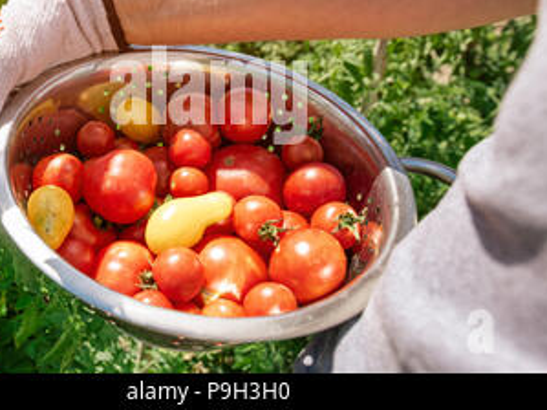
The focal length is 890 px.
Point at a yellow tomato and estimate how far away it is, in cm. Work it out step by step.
Pixel: (185, 220)
Edge pixels: (147, 240), (233, 198)
Apparent size = √((233 - 147)² + (240 - 198)²) = 96 px
Physical size ≈ 6.0 cm
Depth = focal length × physical size / apparent size = 890 × 6.0 / 96 = 55.6 cm
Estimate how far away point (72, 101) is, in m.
0.585
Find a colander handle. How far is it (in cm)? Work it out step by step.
Pixel: (429, 169)
Edge pixels: (401, 160), (456, 176)
Apparent size = √((456 - 401)² + (176 - 160)²) = 57 px
Physical size ≈ 3.5 cm
Depth = focal length × physical size / apparent size = 890 × 3.5 / 57 = 54.6 cm
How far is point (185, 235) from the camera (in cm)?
55.9
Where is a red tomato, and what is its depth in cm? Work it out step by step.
Pixel: (247, 172)
Edge pixels: (209, 165), (282, 178)
Apparent size = √((282 - 209)² + (178 - 165)²) = 74 px
Physical size ≈ 5.0 cm
Depth = focal length × physical size / apparent size = 890 × 5.0 / 74 = 60.1 cm
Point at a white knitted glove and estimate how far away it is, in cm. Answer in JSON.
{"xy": [13, 50], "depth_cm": 53.1}
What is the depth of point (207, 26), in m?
0.581
